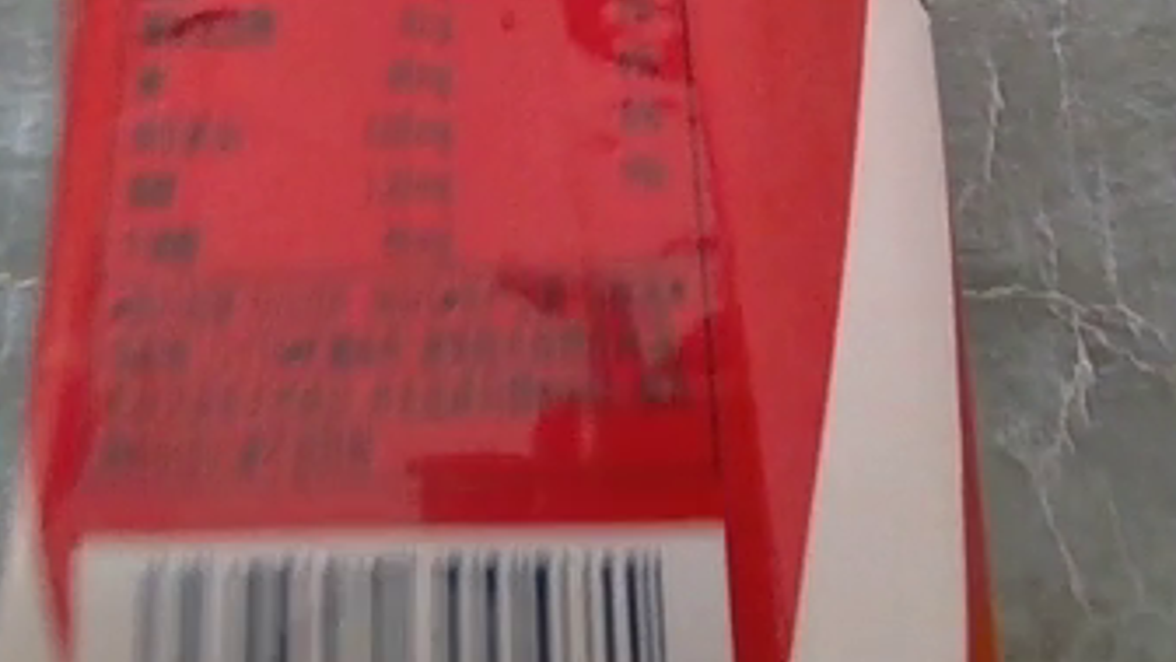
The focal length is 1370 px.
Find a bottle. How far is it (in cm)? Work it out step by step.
Location: (502, 187)
Endpoints: (61, 147), (939, 147)
Span in pixels = 939 - 61 = 878 px
Real span ≈ 5.2 cm
Distance from the camera = focal length × real span / span in pixels = 1370 × 5.2 / 878 = 8.1 cm
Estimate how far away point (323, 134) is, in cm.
7.6
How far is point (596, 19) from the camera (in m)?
0.077
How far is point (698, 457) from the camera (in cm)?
7.0
